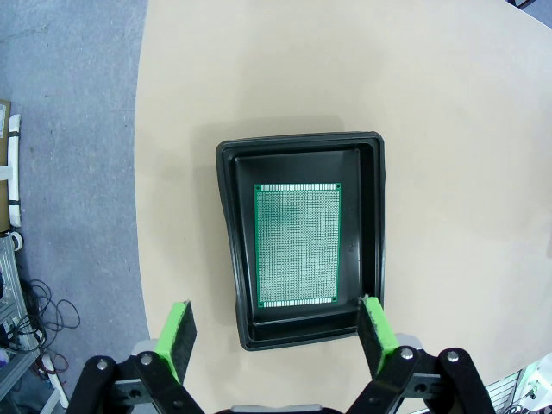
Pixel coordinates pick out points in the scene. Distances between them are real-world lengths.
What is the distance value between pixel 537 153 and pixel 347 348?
1.182 feet

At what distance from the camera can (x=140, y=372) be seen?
92mm

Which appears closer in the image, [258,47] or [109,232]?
[258,47]

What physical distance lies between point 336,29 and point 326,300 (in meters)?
0.26

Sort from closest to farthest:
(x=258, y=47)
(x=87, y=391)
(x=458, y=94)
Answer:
(x=87, y=391)
(x=258, y=47)
(x=458, y=94)

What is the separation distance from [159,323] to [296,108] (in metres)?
0.25

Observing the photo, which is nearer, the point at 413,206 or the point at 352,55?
the point at 352,55

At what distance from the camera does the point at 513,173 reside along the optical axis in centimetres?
30.7

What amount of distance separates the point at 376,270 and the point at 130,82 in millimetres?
1132

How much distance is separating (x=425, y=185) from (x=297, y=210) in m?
0.14

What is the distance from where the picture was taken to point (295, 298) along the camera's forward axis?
0.29 metres

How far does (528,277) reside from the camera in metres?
0.34

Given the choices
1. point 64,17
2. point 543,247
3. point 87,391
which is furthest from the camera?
point 64,17

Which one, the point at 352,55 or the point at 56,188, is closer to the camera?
the point at 352,55

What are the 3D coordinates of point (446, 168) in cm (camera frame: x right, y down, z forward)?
(18.0, -4.5, 29.3)

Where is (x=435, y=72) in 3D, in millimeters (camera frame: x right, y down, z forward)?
(167, -145, 274)

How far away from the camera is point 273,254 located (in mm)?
283

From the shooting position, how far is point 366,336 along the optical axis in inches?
4.71

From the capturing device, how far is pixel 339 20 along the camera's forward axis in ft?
0.83

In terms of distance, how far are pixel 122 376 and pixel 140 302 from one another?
1240 mm

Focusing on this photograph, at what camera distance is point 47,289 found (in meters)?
1.12

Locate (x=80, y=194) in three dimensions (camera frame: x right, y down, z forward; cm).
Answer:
(-78.2, -6.8, 107.5)

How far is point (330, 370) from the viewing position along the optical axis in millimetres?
320
